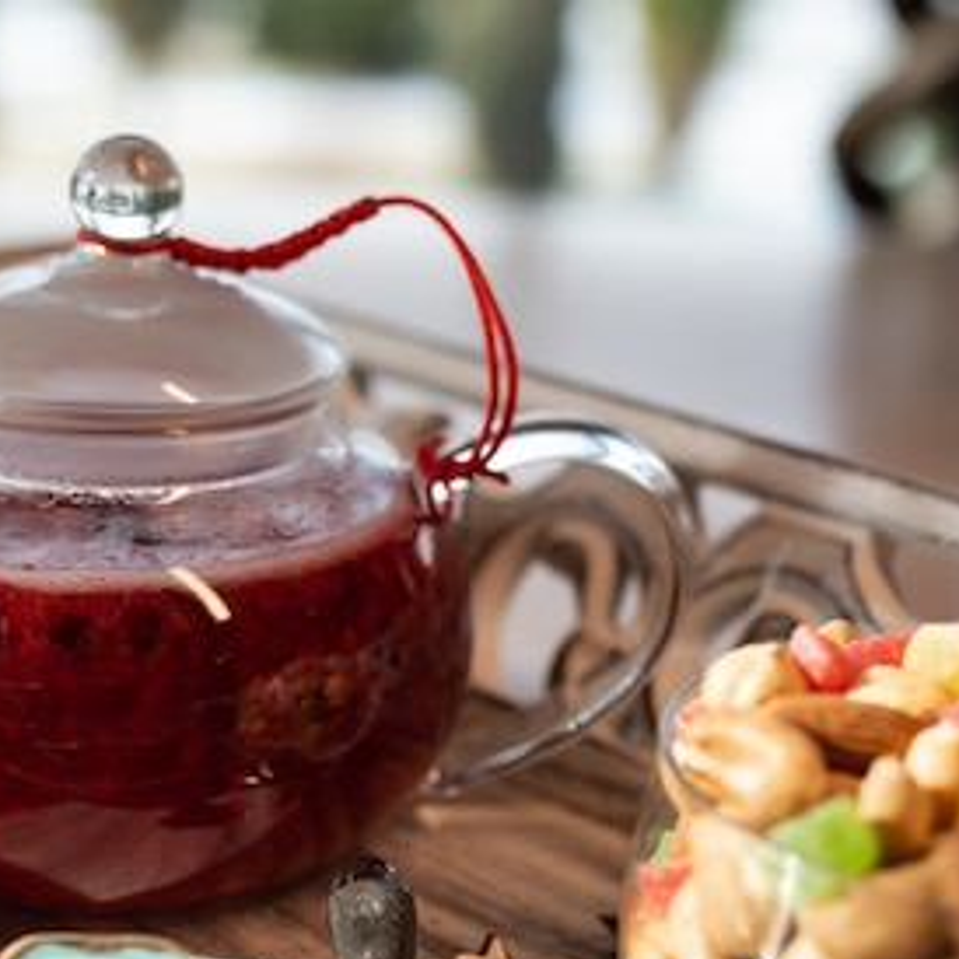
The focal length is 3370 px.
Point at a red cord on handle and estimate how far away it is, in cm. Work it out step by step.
Location: (481, 299)
Edge pixels: (85, 232), (516, 400)
Span in pixels = sqrt((516 - 85)^2 + (400 - 232)^2) = 463 px
Physical span: about 8.6 cm
Depth = focal length * physical span / span in pixels = 3370 * 8.6 / 463 = 62.6 cm
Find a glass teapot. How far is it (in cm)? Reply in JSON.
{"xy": [106, 579], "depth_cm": 56.4}
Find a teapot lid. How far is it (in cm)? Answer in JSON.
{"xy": [117, 323], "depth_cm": 58.9}
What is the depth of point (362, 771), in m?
0.599
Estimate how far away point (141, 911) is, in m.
0.602
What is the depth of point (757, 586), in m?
0.658
